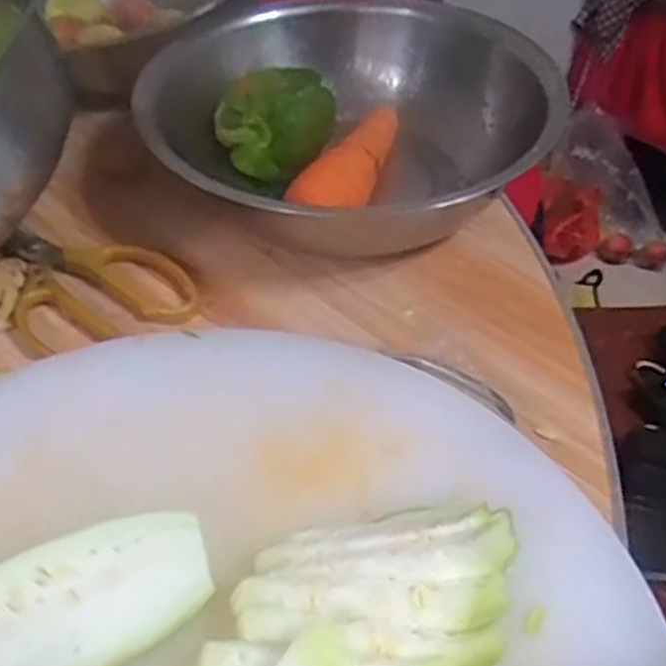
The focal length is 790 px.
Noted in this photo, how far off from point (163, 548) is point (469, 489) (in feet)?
0.485

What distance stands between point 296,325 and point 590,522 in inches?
8.95

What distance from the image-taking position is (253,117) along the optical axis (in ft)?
2.016

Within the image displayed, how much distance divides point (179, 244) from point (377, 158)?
16.0cm

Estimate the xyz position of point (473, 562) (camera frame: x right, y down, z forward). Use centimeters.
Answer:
(5.7, 9.3, 32.0)

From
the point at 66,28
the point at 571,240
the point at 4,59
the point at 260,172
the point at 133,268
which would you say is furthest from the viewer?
the point at 571,240

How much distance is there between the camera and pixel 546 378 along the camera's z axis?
48.5 cm

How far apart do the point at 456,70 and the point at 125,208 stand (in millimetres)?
282

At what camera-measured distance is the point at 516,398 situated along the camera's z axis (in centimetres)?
47.2

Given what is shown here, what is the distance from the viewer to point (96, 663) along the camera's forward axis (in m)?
0.307

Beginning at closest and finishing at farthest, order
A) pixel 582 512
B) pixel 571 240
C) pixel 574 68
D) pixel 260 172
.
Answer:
pixel 582 512
pixel 260 172
pixel 571 240
pixel 574 68

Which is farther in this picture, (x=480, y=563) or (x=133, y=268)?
(x=133, y=268)

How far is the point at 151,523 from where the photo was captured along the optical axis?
0.348 metres

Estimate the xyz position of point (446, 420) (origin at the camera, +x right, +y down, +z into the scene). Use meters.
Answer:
(0.060, 0.046, 0.416)

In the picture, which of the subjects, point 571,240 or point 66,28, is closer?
point 66,28

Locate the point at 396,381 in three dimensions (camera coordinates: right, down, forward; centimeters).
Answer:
(3.5, 2.7, 43.8)

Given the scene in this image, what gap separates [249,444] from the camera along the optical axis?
1.337 ft

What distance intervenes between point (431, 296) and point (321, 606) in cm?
26.2

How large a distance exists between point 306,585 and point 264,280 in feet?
0.868

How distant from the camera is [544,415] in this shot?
1.518 ft

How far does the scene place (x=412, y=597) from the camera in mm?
320

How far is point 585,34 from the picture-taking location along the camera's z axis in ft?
5.660

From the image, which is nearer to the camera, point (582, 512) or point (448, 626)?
point (448, 626)
